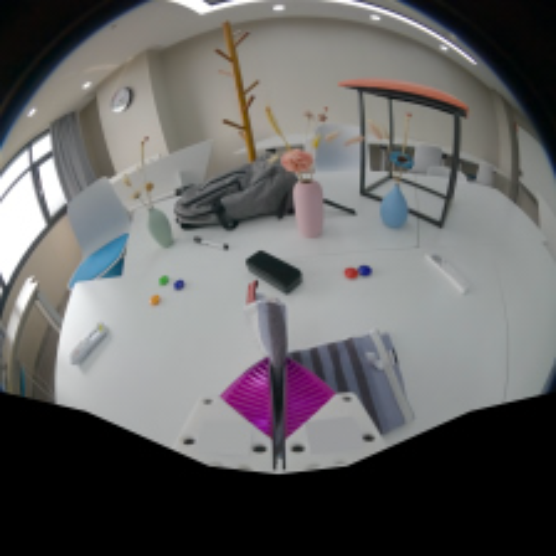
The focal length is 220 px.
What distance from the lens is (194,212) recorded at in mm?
650

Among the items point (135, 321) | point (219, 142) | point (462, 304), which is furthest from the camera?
point (219, 142)

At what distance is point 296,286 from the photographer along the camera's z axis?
0.449 m

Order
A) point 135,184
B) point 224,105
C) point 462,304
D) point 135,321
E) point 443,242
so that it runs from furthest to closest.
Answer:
point 224,105 → point 135,184 → point 443,242 → point 135,321 → point 462,304

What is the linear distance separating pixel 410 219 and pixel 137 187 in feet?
5.834

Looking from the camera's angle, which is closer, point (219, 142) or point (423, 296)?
point (423, 296)

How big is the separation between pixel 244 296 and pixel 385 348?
0.968ft

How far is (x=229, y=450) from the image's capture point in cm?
6.1

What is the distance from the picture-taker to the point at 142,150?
49.5 centimetres

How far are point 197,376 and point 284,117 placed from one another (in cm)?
268.2

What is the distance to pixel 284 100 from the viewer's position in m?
1.879

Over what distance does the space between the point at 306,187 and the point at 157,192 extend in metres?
1.435

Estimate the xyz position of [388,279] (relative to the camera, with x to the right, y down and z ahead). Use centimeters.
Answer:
(24.0, 0.4, 43.3)

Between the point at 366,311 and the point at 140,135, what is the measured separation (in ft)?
9.302

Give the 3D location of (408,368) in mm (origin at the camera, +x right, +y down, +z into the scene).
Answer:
(211, 149, 283)

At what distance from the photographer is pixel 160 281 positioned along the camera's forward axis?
51.7 cm

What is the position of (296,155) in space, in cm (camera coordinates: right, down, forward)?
(3.8, -25.4, 40.1)

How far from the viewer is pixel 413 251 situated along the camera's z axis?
48.4 cm

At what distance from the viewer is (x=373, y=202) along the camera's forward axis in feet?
2.308

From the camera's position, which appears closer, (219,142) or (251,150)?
(251,150)

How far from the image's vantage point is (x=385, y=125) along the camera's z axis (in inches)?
76.00

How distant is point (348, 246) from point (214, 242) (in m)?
0.387

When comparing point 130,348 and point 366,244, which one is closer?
point 130,348
